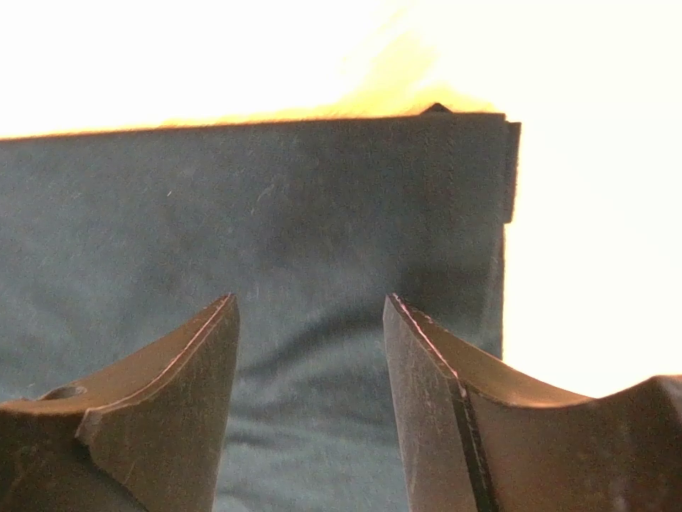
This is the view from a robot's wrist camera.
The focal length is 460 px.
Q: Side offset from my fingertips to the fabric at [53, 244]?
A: Looks like 118 mm left.
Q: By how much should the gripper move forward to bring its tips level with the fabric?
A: 54 mm in the pointing direction.
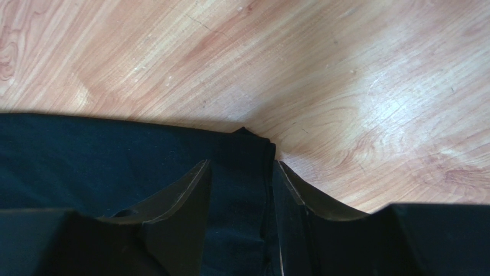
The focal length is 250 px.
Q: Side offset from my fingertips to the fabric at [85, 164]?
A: Looks like 145 mm left.
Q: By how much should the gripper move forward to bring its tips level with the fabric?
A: 43 mm in the pointing direction.
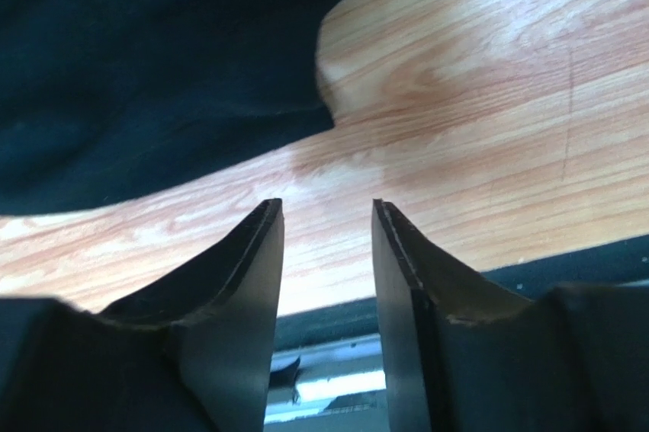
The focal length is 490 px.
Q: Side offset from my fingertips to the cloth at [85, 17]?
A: Looks like 70 mm left.
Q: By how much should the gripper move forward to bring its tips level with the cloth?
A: 40 mm in the pointing direction.
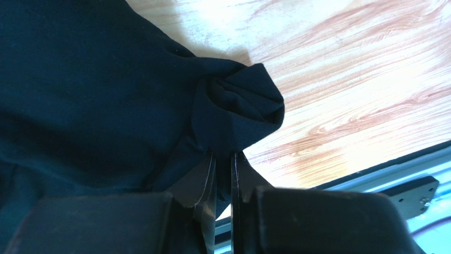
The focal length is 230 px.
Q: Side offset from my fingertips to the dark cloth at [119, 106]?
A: Looks like 64 mm left.
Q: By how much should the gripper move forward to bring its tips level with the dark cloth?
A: 19 mm in the pointing direction.
